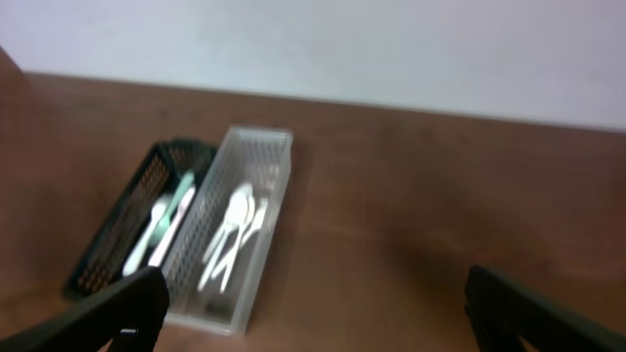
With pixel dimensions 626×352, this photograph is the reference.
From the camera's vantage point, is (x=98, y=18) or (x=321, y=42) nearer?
(x=321, y=42)

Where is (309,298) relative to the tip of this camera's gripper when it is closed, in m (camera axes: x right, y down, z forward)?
(-0.001, 0.155, 0.391)

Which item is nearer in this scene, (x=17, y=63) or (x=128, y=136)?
(x=128, y=136)

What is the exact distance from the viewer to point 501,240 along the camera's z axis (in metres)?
0.523

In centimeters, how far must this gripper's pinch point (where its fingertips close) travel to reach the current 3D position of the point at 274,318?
42.0

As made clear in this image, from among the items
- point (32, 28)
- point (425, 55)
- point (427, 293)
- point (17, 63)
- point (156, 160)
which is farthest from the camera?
point (17, 63)

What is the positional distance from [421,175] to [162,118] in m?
0.604

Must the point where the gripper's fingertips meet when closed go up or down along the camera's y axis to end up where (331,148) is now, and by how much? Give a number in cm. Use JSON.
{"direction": "up", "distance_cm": 9.1}

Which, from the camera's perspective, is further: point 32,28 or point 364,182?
point 32,28

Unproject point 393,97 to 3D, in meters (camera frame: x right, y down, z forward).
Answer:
(0.187, -0.174, 0.711)

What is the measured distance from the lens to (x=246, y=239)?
549 mm

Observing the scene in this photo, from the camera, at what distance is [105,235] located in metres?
0.477

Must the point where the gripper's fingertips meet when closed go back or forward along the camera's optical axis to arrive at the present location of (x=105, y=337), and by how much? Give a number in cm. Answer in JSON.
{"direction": "back", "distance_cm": 2.6}

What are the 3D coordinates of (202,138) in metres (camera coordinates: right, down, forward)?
(-0.241, -0.082, 0.713)

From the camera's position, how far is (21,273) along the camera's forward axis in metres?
0.537

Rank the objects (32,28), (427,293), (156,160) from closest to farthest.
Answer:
(427,293)
(156,160)
(32,28)

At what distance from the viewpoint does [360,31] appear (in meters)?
0.607

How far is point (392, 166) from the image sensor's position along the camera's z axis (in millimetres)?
631

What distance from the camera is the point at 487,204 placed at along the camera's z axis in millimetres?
566

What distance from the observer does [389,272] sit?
0.502 m

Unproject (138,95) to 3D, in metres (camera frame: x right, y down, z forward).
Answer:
(-0.450, -0.208, 0.826)

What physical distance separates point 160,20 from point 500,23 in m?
0.671

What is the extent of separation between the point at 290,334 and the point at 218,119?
0.500 metres

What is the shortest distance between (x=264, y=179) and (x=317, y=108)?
0.234 metres

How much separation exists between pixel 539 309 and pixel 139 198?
0.583 m

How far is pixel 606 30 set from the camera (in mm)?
519

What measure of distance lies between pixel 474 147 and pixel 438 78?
6.28 inches
